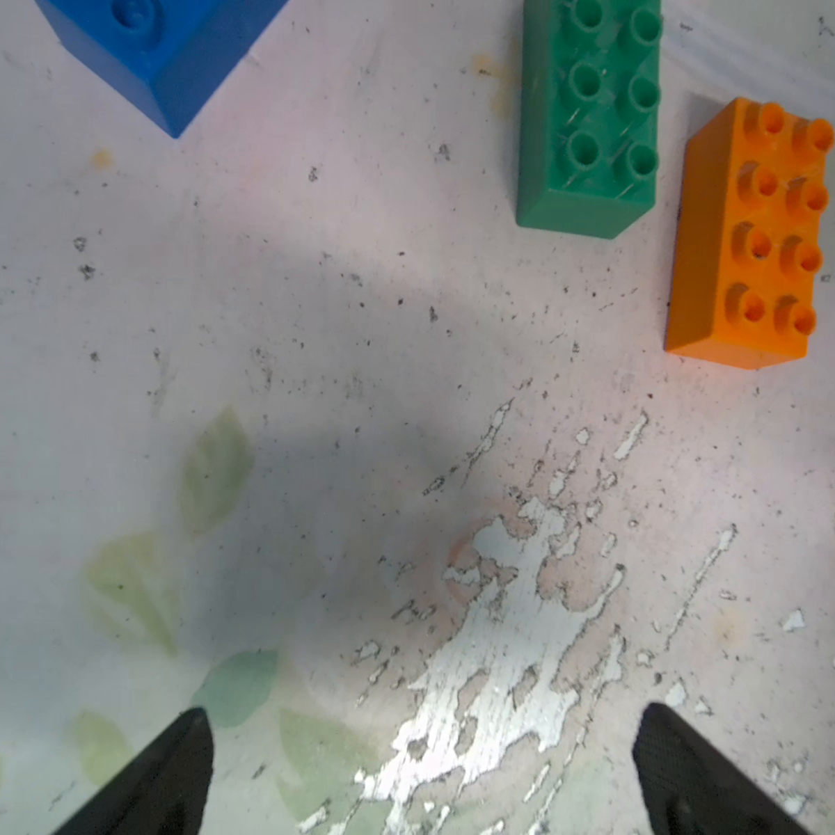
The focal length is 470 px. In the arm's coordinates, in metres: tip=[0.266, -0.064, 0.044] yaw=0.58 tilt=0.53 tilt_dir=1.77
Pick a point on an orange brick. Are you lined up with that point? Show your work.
Orange brick: at (746, 231)
Going straight down, the gripper lands at: (397, 642)
Error right in the image ≈ 0.090 m
Error up in the image ≈ 0.105 m
Image right, in the arm's axes = (cos(yaw), sin(yaw)) = (cos(0.58), sin(0.58)) = (0.836, 0.548)
Image up, in the arm's axes = (-sin(yaw), cos(yaw)) = (-0.548, 0.836)
Move = error right * image right + error up * image up = 0.090 * (0.836, 0.548) + 0.105 * (-0.548, 0.836) = (0.018, 0.137) m
Goal = tip + move = (0.266, -0.064) + (0.018, 0.137) = (0.284, 0.073) m
Distance to move = sqrt(0.018^2 + 0.137^2) = 0.138 m
Lined up (within 0.02 m)? 0.138 >= 0.02, so no
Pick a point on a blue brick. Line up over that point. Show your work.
Blue brick: at (162, 50)
Going straight down, the gripper lands at: (397, 642)
Error right in the image ≈ -0.056 m
Error up in the image ≈ 0.132 m
Image right, in the arm's axes = (cos(yaw), sin(yaw)) = (cos(0.58), sin(0.58)) = (0.836, 0.548)
Image up, in the arm's axes = (-sin(yaw), cos(yaw)) = (-0.548, 0.836)
Move = error right * image right + error up * image up = -0.056 * (0.836, 0.548) + 0.132 * (-0.548, 0.836) = (-0.119, 0.080) m
Goal = tip + move = (0.266, -0.064) + (-0.119, 0.080) = (0.147, 0.016) m
Distance to move = sqrt((-0.119)^2 + 0.080^2) = 0.143 m
Lined up before moving (within 0.02 m)? 0.143 >= 0.02, so no
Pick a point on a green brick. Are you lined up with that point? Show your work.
Green brick: at (588, 122)
Going straight down, the gripper lands at: (397, 642)
Error right in the image ≈ 0.047 m
Error up in the image ≈ 0.130 m
Image right, in the arm's axes = (cos(yaw), sin(yaw)) = (cos(0.58), sin(0.58)) = (0.836, 0.548)
Image up, in the arm's axes = (-sin(yaw), cos(yaw)) = (-0.548, 0.836)
Move = error right * image right + error up * image up = 0.047 * (0.836, 0.548) + 0.130 * (-0.548, 0.836) = (-0.032, 0.134) m
Goal = tip + move = (0.266, -0.064) + (-0.032, 0.134) = (0.234, 0.070) m
Distance to move = sqrt((-0.032)^2 + 0.134^2) = 0.138 m
Lined up (within 0.02 m)? 0.138 >= 0.02, so no
